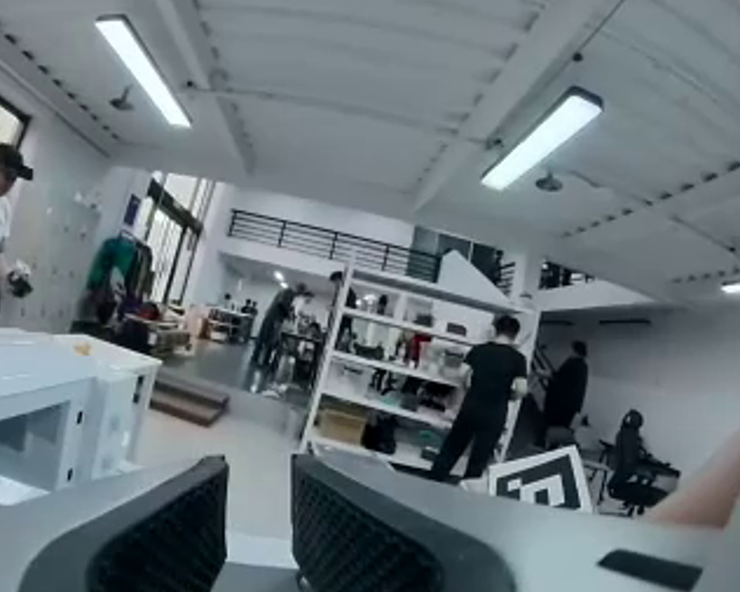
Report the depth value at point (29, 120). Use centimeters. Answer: 234.9 centimeters
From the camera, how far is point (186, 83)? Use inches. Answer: 95.0 inches
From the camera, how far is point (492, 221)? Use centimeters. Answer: 433.5 centimeters
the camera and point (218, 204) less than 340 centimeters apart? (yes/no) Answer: No
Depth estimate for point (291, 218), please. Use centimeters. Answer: 488.1 centimeters
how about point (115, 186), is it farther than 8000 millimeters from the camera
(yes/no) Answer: No
